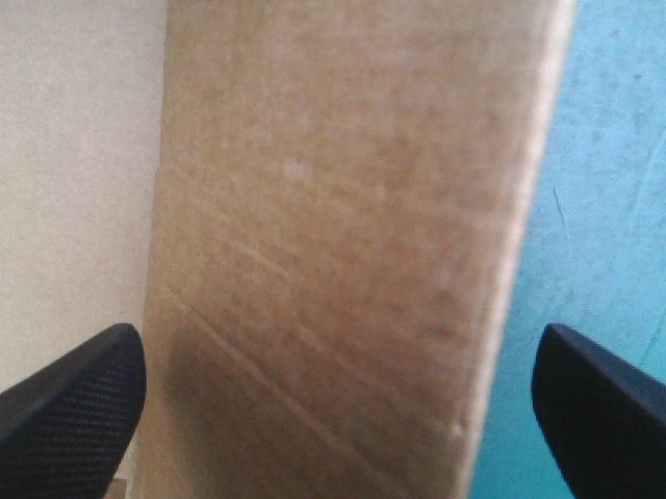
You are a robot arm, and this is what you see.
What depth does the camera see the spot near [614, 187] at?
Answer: 0.157m
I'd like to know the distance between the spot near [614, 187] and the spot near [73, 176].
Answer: 0.168m
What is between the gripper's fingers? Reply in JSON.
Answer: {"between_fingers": "brown cardboard"}
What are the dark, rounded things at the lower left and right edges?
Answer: gripper fingers
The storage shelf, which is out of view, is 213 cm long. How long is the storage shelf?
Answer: 213 cm
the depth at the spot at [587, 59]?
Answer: 0.151m
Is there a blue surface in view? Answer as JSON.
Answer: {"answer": "yes"}
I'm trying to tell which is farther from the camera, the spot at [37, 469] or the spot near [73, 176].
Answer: the spot near [73, 176]
